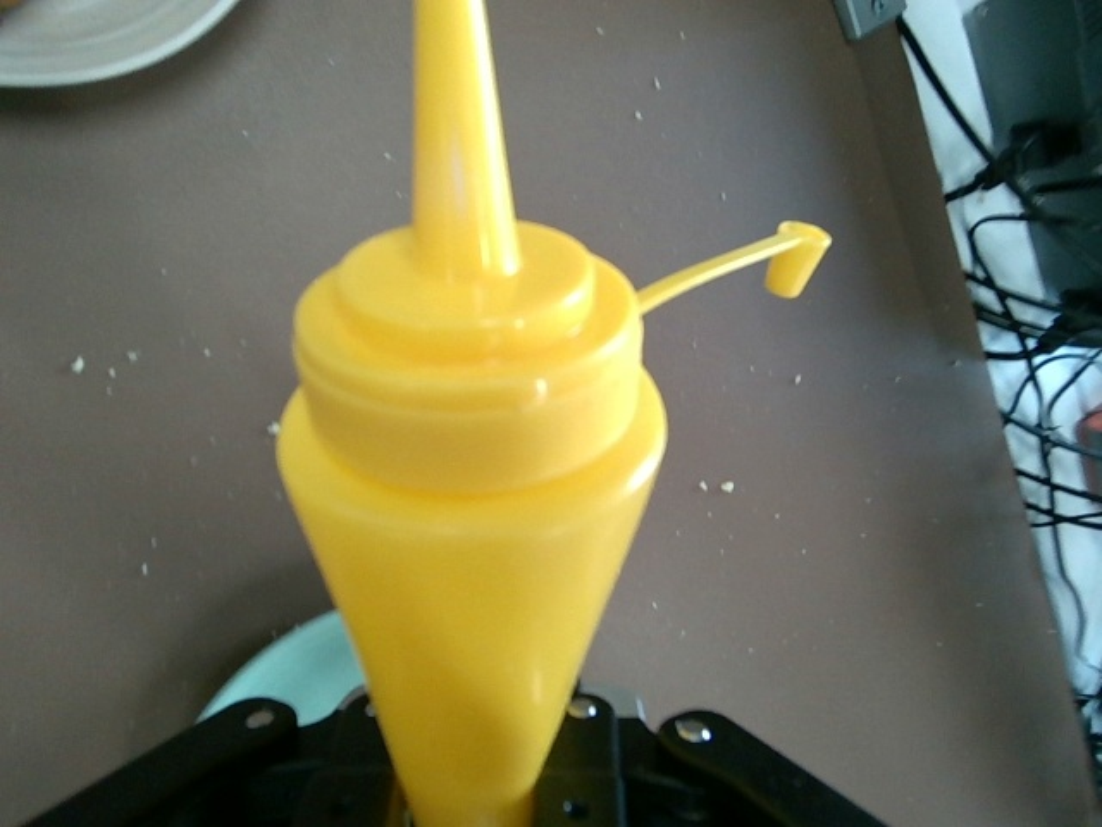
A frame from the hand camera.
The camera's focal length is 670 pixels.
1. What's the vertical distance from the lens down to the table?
0.312 m
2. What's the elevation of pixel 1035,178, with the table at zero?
0.019 m
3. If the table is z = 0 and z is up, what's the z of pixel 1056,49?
0.039 m
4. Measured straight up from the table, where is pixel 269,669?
0.018 m
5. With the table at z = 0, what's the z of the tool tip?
0.170 m
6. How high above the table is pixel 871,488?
0.000 m
